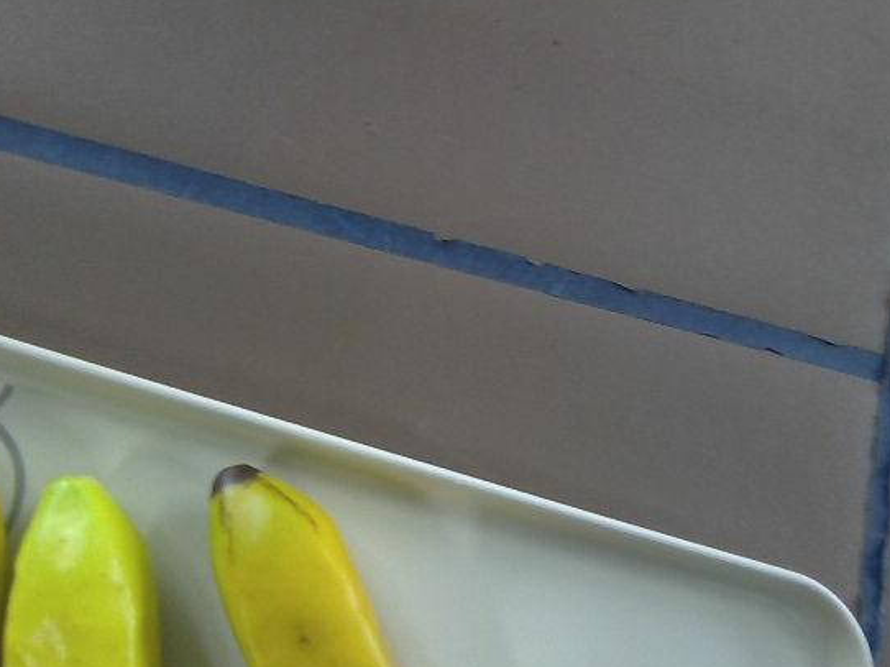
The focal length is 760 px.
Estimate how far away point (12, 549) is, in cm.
19.9
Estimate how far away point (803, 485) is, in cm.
25.0
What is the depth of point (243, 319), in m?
0.22
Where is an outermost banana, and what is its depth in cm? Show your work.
Pixel: (306, 628)
Edge pixels: (232, 624), (357, 574)
Apparent size = sqrt((357 - 232)**2 + (624 - 574)**2) = 135 px
Real size ~ 3.1 cm
Distance from the camera = focal length * real size / apparent size = 760 * 3.1 / 135 = 17.5 cm
